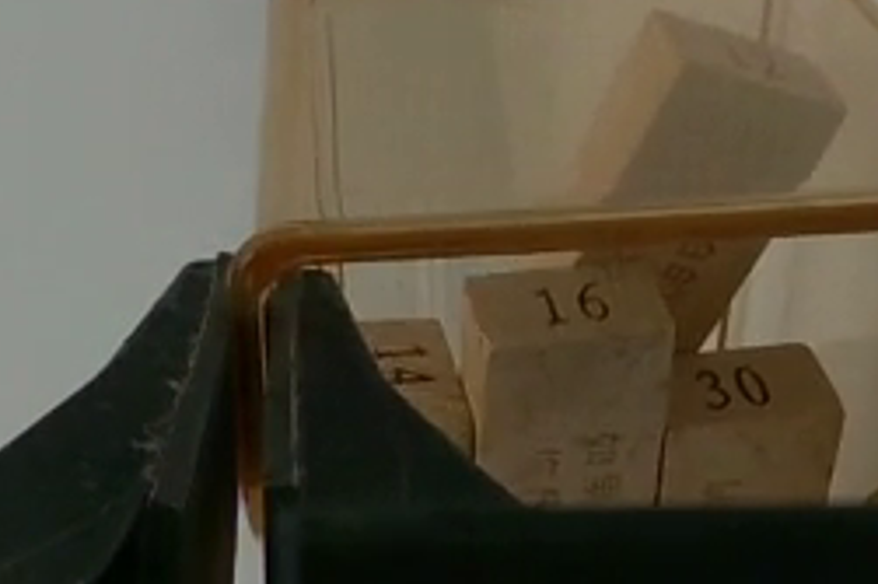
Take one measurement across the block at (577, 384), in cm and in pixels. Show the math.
Actual size ≈ 2.1 cm
Edge pixels: (466, 384), (666, 384)
Size in the image = 666 − 466 = 200 px
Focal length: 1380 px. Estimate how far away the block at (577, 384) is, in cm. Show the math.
Distance from the camera = focal length × actual size / size in the image = 1380 × 2.1 / 200 = 14.5 cm
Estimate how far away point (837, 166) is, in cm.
13.8
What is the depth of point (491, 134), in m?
0.147
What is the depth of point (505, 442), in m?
0.140
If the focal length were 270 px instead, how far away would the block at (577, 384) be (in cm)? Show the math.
Distance from the camera = focal length × actual size / size in the image = 270 × 2.1 / 200 = 2.8 cm
